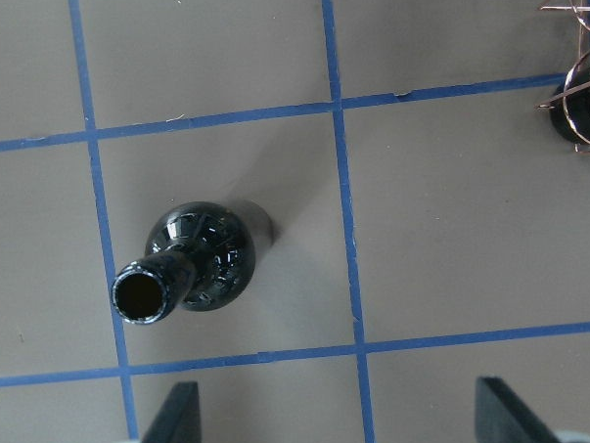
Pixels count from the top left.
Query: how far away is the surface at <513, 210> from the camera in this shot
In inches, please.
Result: Approx. 16.8in
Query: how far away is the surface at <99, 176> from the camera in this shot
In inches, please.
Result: Approx. 17.7in
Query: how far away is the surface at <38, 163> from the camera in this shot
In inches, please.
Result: Approx. 17.8in
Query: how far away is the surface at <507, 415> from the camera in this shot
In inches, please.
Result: Approx. 4.8in
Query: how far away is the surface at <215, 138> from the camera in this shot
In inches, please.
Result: Approx. 17.3in
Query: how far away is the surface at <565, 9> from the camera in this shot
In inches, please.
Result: Approx. 16.1in
